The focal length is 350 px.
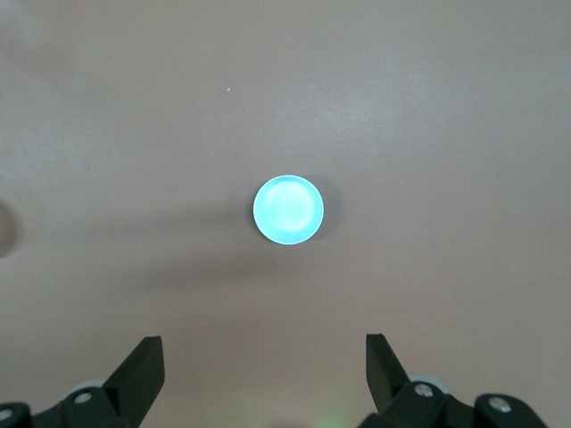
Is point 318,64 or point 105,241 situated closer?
point 318,64

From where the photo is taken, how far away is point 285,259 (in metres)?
0.650

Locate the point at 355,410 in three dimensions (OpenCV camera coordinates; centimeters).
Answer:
(13.9, 40.1, 70.3)

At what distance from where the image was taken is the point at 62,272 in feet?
2.193

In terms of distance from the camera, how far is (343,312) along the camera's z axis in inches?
26.14

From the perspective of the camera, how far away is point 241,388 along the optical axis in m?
0.702

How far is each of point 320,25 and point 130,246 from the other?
1.719ft

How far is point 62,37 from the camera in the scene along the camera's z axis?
0.590 metres

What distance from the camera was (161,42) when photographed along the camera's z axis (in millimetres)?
587

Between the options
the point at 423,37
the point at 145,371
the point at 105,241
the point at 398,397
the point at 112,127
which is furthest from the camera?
the point at 105,241

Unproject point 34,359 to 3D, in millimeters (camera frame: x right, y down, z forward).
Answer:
(-522, 298, 705)

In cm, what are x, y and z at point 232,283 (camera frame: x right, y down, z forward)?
(-10.6, 13.2, 66.2)

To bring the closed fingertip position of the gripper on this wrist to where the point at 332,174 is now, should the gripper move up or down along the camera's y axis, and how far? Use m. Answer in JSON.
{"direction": "up", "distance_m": 0.133}

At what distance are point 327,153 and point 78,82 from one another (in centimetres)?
45.7

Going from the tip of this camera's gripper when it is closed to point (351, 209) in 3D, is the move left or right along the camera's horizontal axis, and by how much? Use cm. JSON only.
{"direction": "right", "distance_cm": 12.7}

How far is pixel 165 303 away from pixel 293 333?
10.11 inches

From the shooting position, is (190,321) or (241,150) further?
(190,321)

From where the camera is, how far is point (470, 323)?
0.659 metres

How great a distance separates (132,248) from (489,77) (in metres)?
0.707

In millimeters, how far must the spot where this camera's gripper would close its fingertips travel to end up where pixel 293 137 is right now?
487

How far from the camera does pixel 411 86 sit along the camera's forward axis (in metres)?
0.586

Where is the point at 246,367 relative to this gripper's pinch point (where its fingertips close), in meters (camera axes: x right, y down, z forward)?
(-0.072, 0.248, 0.529)

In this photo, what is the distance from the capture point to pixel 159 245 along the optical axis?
65.3 cm

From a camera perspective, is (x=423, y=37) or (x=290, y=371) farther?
(x=290, y=371)

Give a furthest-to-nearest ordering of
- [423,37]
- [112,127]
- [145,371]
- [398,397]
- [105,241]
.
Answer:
[105,241] > [112,127] > [423,37] > [145,371] > [398,397]

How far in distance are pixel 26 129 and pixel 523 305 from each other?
38.50 inches

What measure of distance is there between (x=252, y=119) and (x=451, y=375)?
0.629m
